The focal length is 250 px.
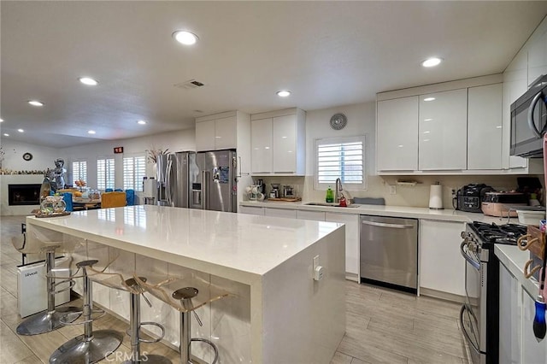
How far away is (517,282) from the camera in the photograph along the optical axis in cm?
119

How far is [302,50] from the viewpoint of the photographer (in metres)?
2.13

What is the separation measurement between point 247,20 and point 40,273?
2929 millimetres

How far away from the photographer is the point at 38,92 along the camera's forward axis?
3189mm

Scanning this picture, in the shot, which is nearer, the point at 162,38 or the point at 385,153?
the point at 162,38

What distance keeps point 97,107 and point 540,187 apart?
564cm

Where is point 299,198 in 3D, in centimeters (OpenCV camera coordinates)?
(43, 28, 419)

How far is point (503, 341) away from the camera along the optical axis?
1.38 meters

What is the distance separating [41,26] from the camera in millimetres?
1771

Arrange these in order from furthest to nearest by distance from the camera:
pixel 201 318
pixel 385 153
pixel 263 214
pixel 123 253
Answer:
pixel 263 214
pixel 385 153
pixel 123 253
pixel 201 318

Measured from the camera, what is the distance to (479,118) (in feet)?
8.74

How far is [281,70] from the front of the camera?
2.53 m

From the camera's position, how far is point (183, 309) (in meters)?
1.24

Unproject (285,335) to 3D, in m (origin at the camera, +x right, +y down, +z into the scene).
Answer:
(0.05, 0.70, 1.14)

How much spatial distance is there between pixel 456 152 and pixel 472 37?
1.27 meters

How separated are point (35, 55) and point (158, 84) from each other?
40.7 inches

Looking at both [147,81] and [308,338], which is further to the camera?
[147,81]

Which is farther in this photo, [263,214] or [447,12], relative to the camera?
[263,214]

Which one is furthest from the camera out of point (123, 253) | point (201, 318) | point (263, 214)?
point (263, 214)

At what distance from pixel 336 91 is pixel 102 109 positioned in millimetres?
3634

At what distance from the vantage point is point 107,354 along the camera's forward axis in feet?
6.04

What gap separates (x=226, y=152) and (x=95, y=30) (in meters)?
2.42

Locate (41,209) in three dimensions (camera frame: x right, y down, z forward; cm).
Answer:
(-210, 25, 228)
